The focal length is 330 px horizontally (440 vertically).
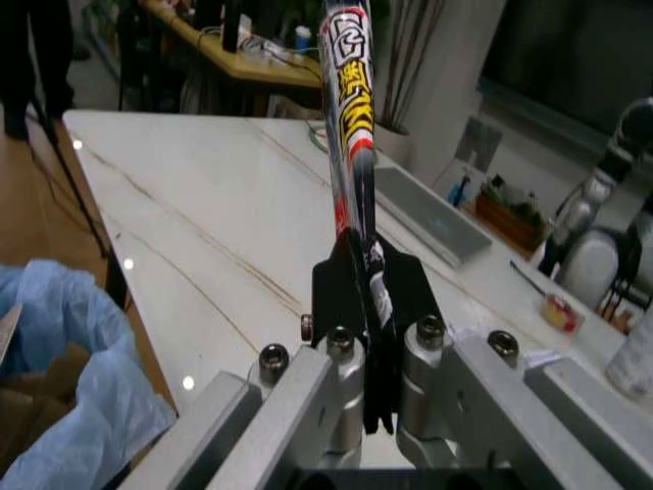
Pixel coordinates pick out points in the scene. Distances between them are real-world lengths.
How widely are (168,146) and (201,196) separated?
0.537 ft

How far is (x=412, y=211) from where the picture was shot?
0.74m

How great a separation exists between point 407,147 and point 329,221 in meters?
2.09

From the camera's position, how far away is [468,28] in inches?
91.28

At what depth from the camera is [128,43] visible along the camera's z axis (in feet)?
6.52

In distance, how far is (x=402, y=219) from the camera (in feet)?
2.36

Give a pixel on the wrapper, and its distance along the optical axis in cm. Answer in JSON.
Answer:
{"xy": [349, 121], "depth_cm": 13.6}

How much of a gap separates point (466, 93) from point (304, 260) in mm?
2291

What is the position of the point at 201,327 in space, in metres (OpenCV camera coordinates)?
(-0.145, 0.072, 0.395)

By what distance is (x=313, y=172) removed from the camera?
0.80 m

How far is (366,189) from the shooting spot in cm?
13.0

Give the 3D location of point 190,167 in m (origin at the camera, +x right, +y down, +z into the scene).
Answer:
(-0.259, -0.116, 0.646)

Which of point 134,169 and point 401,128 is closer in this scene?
point 134,169

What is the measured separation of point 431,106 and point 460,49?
0.36 meters

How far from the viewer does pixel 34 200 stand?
1632 mm

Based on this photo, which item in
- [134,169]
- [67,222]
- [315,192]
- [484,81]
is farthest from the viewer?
[484,81]

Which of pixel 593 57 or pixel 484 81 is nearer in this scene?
pixel 593 57

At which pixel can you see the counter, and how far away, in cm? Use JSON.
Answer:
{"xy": [203, 205], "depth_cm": 57.1}

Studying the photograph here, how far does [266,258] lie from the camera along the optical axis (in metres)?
0.52
